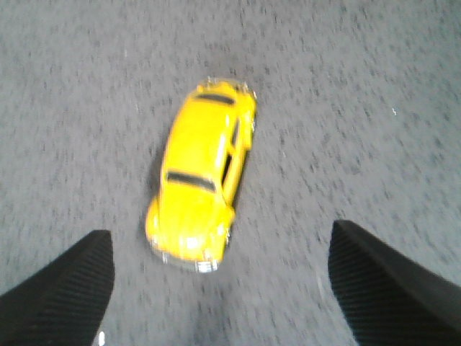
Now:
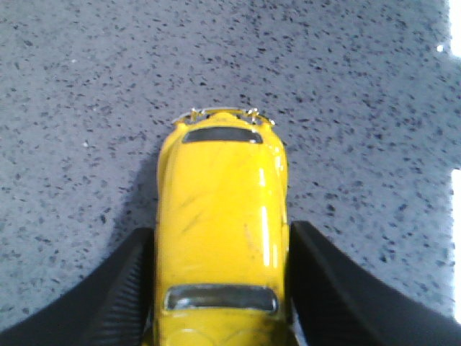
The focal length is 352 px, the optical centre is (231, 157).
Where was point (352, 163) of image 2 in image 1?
[298, 112]
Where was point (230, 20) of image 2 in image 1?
[224, 15]
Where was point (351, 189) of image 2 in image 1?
[296, 127]
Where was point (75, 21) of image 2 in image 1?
[124, 24]
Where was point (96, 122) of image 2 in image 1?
[142, 93]
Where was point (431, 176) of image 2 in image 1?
[348, 118]
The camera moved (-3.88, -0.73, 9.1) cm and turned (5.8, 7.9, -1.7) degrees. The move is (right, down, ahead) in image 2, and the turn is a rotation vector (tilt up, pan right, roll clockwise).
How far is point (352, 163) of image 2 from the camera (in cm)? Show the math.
Match in image 1: (298, 112)
Lens distortion: small
Without the rotation = (298, 112) rotated by (-5.8, -7.9, 1.7) degrees = (249, 150)
Parallax in x = 249 - 352 = -103 px
Pixels from centre = 249 - 231 = 18 px
Depth = (focal length * move right - pixels from centre * move ahead) / parallax = (352 * (-3.88) - 18 * 9.1) / (-103) = (-1365.76 - 163.8) / (-103) = -1529.56 / (-103) = 14.9 cm
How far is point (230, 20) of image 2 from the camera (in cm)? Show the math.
Match in image 1: (224, 15)
Lens distortion: small
Without the rotation = (224, 15) rotated by (-5.8, -7.9, 1.7) degrees = (180, 53)
Parallax in x = 180 - 230 = -50 px
Pixels from centre = 180 - 231 = -51 px
Depth = (focal length * move right - pixels from centre * move ahead) / parallax = (352 * (-3.88) - (-51) * 9.1) / (-50) = (-1365.76 - (-464.1)) / (-50) = -901.66 / (-50) = 18.0 cm
